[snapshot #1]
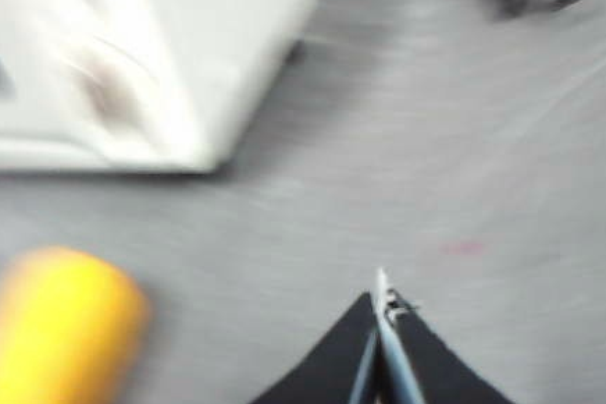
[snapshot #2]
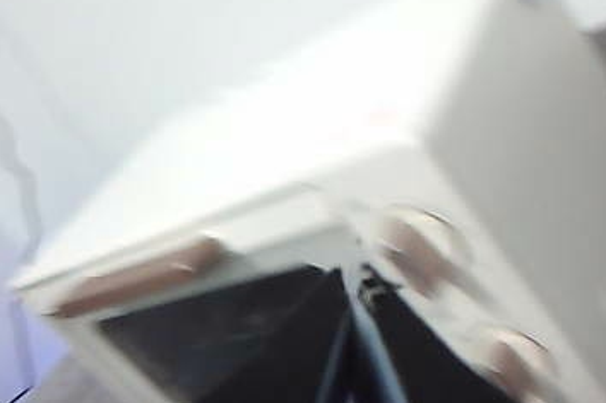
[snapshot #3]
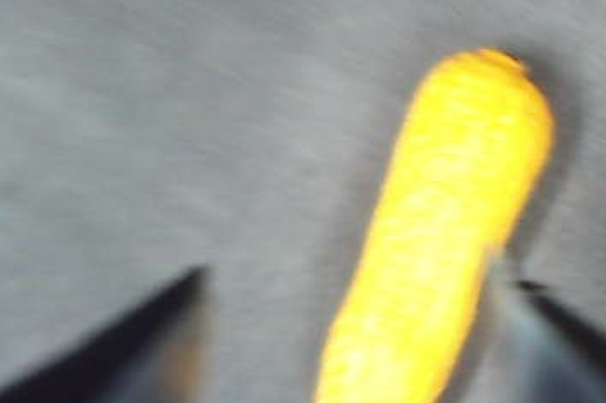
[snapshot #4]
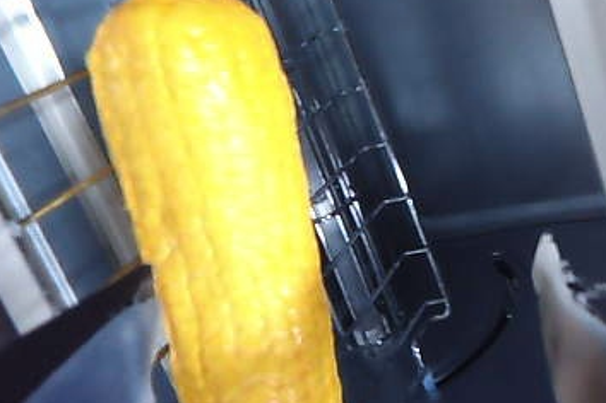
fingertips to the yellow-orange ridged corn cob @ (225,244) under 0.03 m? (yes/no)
No
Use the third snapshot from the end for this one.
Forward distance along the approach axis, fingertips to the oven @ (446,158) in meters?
0.179 m
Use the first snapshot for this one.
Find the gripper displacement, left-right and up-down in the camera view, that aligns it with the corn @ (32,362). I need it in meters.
Left by 0.131 m / down by 0.076 m
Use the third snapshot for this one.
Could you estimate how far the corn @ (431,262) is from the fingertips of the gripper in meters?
0.090 m
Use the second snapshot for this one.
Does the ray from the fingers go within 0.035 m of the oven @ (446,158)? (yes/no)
No
